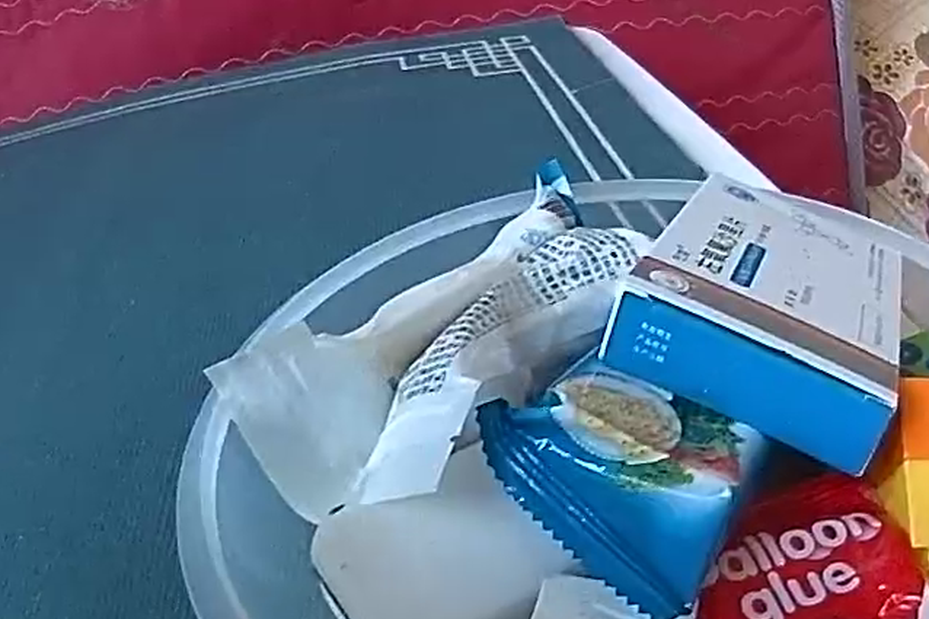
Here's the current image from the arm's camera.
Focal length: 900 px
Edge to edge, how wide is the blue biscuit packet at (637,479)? Something like 2 inches.
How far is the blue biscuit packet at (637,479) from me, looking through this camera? Approximately 7 inches.
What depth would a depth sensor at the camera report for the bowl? The bowl sits about 7 inches away.
